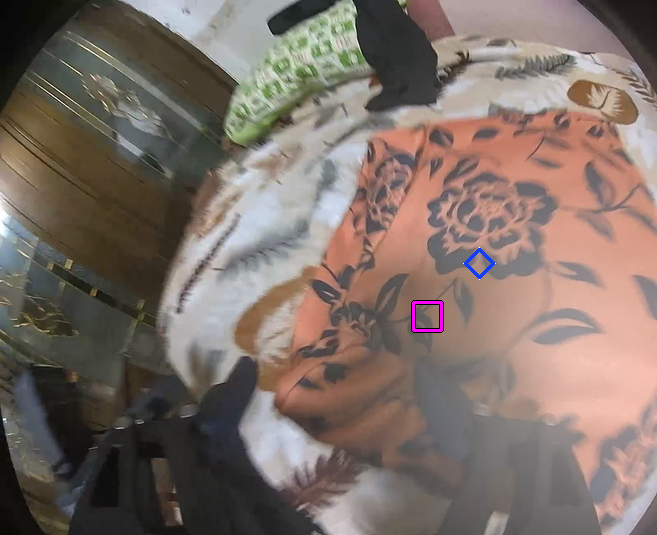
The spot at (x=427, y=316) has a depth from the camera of 11.8 cm.
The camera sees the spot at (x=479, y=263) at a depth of 10.4 cm.
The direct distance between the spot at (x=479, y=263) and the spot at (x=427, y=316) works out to 3.6 cm.
